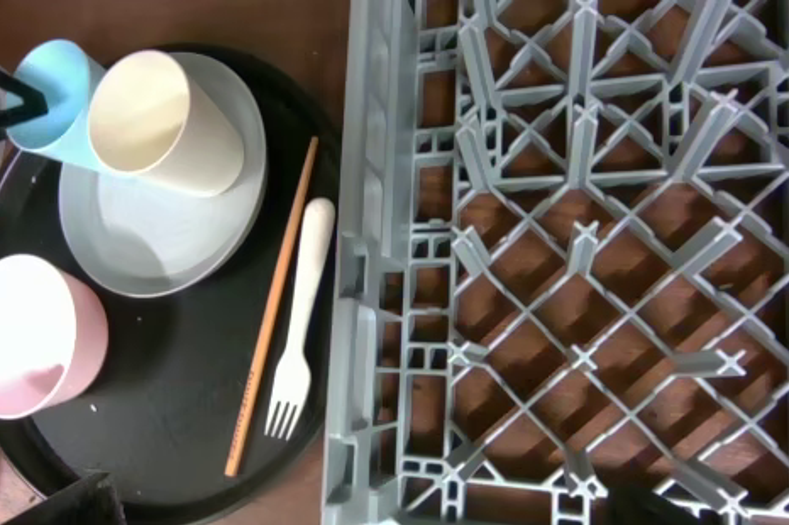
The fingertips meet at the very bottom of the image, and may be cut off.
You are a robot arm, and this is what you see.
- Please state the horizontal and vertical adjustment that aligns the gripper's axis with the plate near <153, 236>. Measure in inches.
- The gripper should go 6.2 inches to the left and 2.3 inches down.
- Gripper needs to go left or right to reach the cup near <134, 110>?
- Left.
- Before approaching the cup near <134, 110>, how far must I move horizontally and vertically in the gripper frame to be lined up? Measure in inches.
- In the gripper's frame, pointing the fingers straight at the cup near <134, 110> calls for a shift of 5.8 inches to the left and 1.5 inches up.
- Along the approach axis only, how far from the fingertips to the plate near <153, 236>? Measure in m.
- Around 0.335 meters to go.
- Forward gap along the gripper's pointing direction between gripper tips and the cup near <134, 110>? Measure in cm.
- Around 31.0 centimeters forward.
